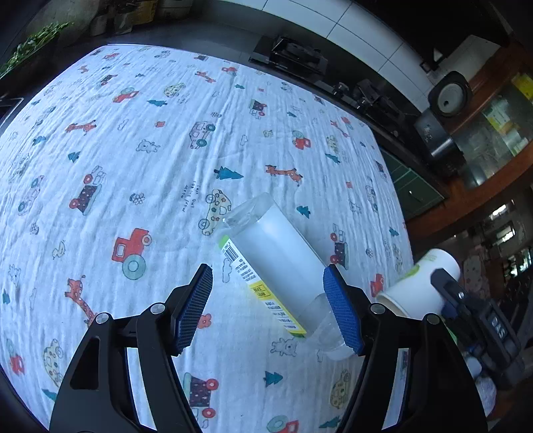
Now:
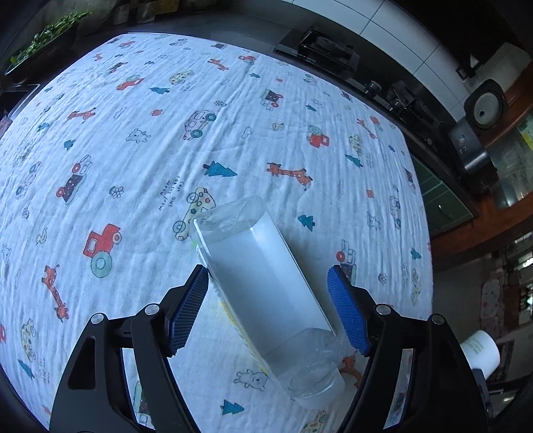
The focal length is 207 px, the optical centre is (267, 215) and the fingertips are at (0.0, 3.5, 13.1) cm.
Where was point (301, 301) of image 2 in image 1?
[311, 274]
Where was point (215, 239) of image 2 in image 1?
[236, 232]
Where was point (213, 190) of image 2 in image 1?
[226, 191]
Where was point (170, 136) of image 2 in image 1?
[178, 146]
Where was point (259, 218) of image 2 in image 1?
[265, 212]
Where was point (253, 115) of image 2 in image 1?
[245, 124]
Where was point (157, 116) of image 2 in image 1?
[161, 128]
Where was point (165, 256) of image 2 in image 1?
[196, 250]
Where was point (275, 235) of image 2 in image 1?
[285, 223]
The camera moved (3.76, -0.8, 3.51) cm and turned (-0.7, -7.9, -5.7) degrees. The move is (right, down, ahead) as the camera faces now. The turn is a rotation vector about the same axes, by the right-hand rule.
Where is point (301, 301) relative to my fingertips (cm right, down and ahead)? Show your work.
Match in image 1: (311, 274)
Lens distortion: small
Corrected for the turn = (311, 274) rotated by (0.7, 7.9, 5.7) degrees = (335, 279)
Shift in x = 335 - 301 = 34 px
Pixels from centre = 335 - 267 = 68 px
Depth = (focal length × move right - pixels from centre × move ahead) / shift = (207 × 3.76 - 68 × 3.51) / 34 = (778.32 - 238.68) / 34 = 539.64 / 34 = 15.9 cm
Right of the camera ≈ 2.8 cm
Down from the camera ≈ 7.2 cm
From the fingertips = (right, down, depth) - fingertips = (2.8, 7.2, 15.9) - (0.0, 3.5, 13.1) = (2.8, 3.7, 2.8) cm
Between the fingers? no
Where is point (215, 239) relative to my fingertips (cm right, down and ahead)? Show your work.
Match in image 1: (236, 232)
Lens distortion: small
Corrected for the turn = (236, 232) rotated by (0.7, 7.9, 5.7) degrees = (263, 228)
Shift in x = 263 - 215 = 48 px
Pixels from centre = 263 - 267 = -4 px
Depth = (focal length × move right - pixels from centre × move ahead) / shift = (207 × 3.76 - (-4) × 3.51) / 48 = (778.32 - (-14.04)) / 48 = 792.36 / 48 = 16.5 cm
Right of the camera ≈ -4.4 cm
Down from the camera ≈ 2.0 cm
From the fingertips = (right, down, depth) - fingertips = (-4.4, 2.0, 16.5) - (0.0, 3.5, 13.1) = (-4.4, -1.5, 3.4) cm
Between the fingers? no
